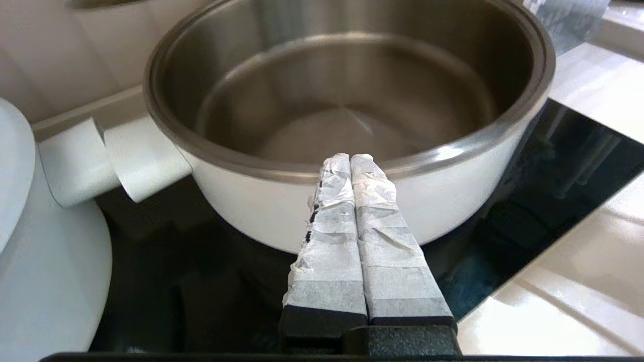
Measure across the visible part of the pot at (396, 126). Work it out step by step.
Physical size ≈ 24.3 cm
Edges: (158, 126), (527, 126)
Size in pixels = 527 − 158 = 369 px
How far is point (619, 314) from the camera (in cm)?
22.8
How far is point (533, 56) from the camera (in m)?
0.24
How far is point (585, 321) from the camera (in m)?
0.23
